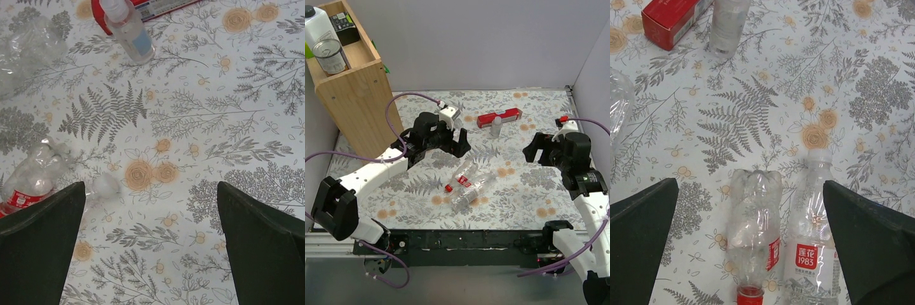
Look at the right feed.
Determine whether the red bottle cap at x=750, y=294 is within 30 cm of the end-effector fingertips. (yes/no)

yes

